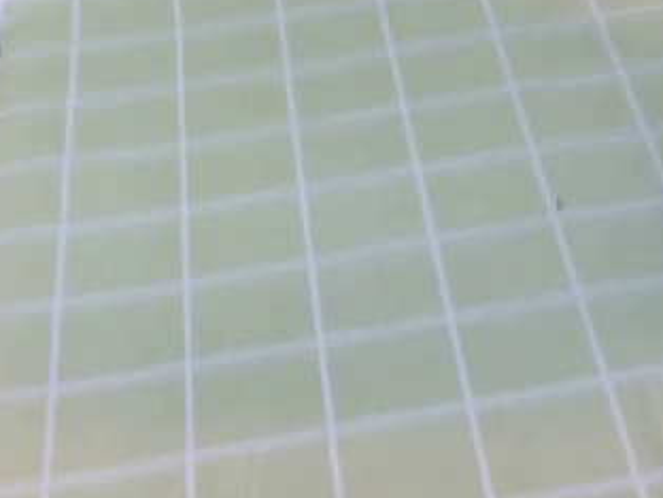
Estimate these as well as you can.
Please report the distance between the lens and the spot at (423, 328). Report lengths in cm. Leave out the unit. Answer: 47.6
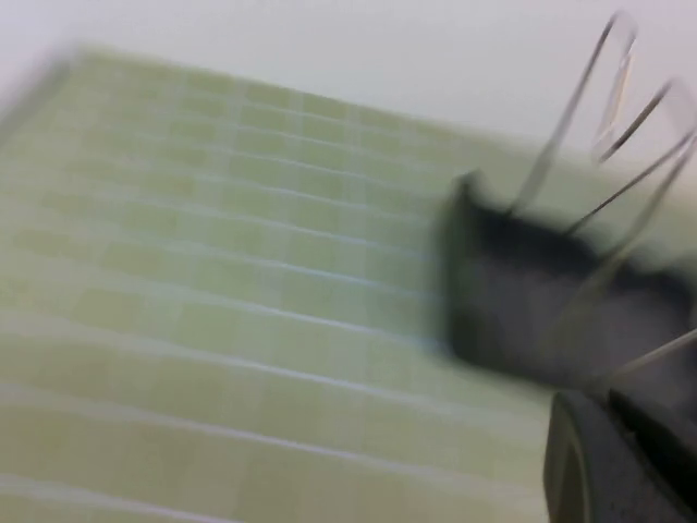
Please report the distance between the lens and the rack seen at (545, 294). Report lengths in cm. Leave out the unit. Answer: 43.3
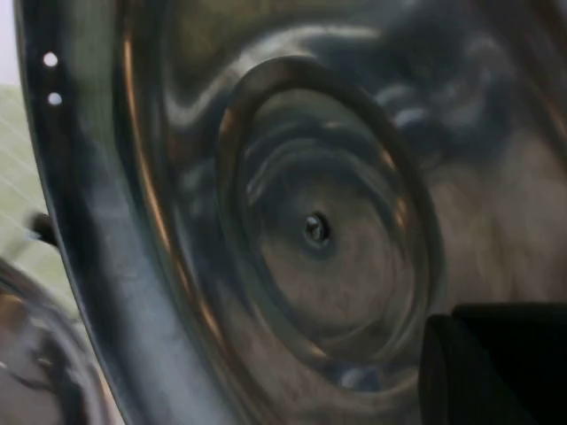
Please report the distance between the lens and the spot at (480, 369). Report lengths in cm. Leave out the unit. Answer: 8.7
